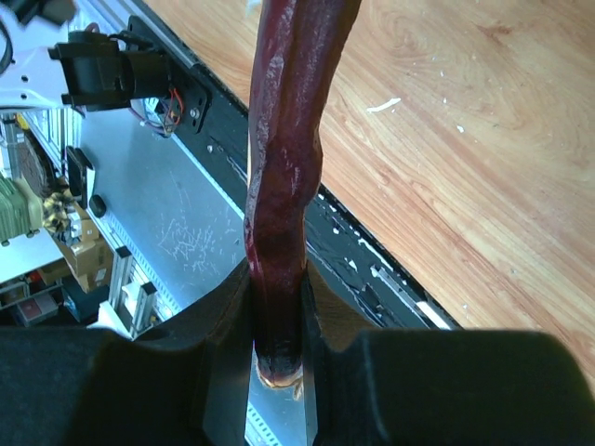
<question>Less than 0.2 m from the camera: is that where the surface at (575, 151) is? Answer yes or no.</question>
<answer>No</answer>
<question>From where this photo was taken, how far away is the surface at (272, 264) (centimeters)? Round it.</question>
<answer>~11 cm</answer>
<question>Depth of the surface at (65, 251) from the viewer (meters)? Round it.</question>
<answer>~3.12 m</answer>
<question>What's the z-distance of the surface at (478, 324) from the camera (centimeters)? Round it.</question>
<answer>~34 cm</answer>
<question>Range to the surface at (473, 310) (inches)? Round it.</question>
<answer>~13 in</answer>
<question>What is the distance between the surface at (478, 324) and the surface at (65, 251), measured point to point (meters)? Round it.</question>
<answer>~3.53 m</answer>
